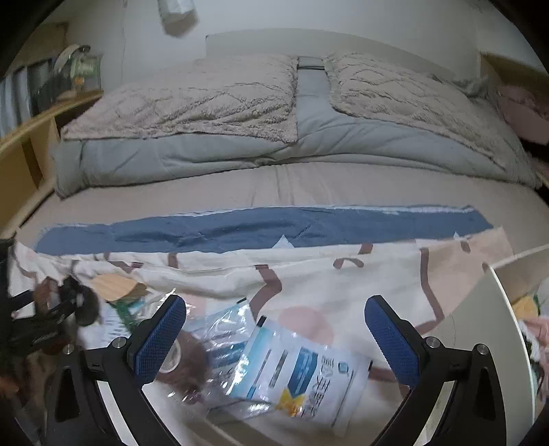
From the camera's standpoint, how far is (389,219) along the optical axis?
26.3 cm

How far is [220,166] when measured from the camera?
16.80 inches

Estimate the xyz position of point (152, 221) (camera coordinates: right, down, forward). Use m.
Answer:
(-0.169, -0.020, 0.254)

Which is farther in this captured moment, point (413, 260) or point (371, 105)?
point (371, 105)

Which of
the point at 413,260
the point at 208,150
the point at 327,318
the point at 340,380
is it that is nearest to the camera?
the point at 340,380

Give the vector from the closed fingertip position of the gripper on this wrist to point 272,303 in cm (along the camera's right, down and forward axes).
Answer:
(-0.4, 1.8, 3.9)

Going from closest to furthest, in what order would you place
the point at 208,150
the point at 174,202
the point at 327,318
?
the point at 327,318
the point at 174,202
the point at 208,150

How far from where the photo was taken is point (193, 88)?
42.6 centimetres

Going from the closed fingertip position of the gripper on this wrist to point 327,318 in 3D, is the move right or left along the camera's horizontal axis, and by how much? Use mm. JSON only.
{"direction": "right", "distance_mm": 41}

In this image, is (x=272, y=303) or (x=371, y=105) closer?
(x=272, y=303)

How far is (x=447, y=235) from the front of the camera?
230 millimetres

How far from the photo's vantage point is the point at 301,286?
0.560 ft

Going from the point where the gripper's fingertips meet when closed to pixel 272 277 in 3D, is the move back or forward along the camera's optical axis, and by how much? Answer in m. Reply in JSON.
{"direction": "forward", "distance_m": 0.046}

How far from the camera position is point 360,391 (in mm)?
120

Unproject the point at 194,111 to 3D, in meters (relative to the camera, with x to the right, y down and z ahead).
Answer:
(-0.187, -0.288, 0.401)

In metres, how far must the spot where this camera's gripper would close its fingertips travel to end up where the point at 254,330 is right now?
0.045

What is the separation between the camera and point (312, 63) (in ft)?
1.812

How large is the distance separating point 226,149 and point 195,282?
33.0 centimetres

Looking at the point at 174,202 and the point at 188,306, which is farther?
the point at 174,202

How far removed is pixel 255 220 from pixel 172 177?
0.292 m

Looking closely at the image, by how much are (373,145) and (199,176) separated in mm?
400

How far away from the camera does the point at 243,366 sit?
5.03 inches

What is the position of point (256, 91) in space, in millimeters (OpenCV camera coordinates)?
(-44, -334, 406)

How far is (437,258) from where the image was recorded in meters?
0.185

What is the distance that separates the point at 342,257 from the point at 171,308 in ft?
0.476

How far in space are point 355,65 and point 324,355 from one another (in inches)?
27.37

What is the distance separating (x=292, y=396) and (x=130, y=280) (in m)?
0.178
